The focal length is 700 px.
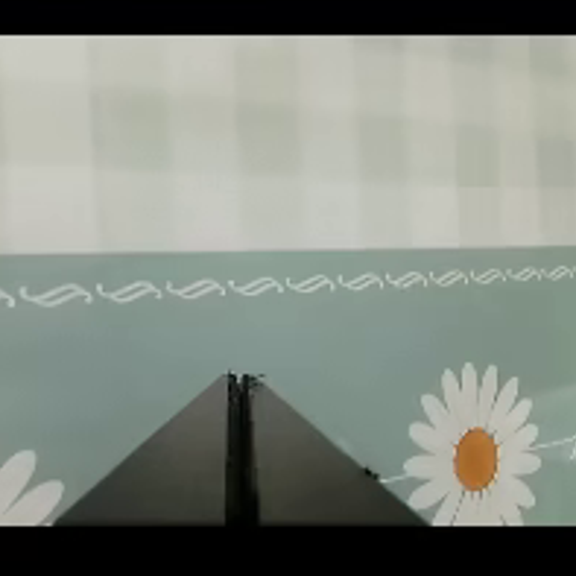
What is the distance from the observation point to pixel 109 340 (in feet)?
1.051

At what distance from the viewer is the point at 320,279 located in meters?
0.389

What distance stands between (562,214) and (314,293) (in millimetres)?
221

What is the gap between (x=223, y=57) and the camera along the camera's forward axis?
361 mm

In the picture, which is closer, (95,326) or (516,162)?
(95,326)

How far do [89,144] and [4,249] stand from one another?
63 millimetres

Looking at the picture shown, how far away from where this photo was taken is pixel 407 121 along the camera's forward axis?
42.9 centimetres

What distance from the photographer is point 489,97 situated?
47.0 centimetres

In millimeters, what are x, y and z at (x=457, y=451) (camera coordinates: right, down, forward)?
(105, 101, 440)

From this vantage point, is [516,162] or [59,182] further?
[516,162]

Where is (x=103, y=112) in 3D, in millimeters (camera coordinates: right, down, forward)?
(-86, -82, 324)

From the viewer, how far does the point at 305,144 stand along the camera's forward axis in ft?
1.270

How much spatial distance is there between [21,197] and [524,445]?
353mm

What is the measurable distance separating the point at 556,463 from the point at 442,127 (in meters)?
0.242

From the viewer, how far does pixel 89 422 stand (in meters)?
0.313

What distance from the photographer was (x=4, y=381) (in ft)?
0.962

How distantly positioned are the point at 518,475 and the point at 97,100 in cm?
35.1

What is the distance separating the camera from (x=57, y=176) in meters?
0.311

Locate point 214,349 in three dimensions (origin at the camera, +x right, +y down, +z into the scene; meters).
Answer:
(-0.037, 0.031, 0.350)

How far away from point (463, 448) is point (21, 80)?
1.072 ft
